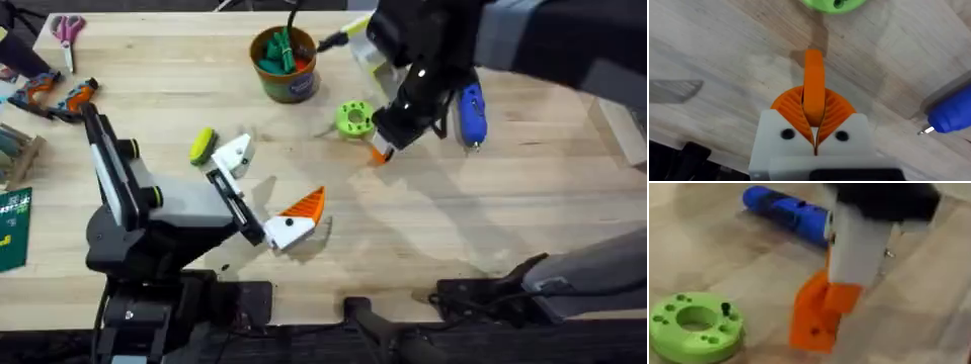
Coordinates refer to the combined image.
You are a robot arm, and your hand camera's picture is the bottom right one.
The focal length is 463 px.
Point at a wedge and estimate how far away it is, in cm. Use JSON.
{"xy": [816, 313], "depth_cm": 38.4}
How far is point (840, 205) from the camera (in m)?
0.315
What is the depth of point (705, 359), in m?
0.401
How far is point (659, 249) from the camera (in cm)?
55.6
